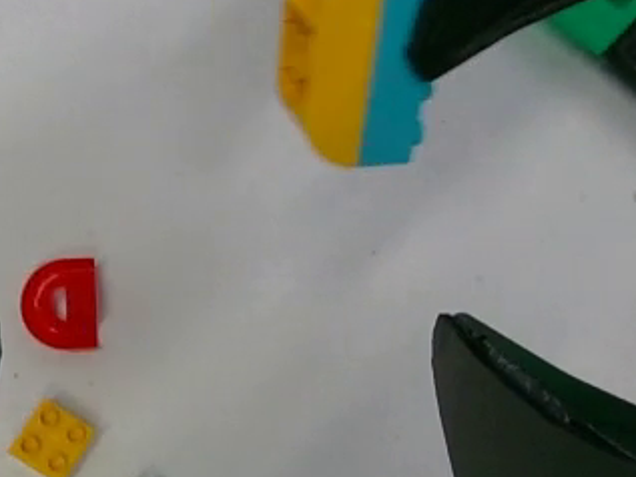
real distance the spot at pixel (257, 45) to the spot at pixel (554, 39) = 21.9 cm.
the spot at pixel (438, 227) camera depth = 50.0 cm.
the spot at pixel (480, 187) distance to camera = 51.8 cm.
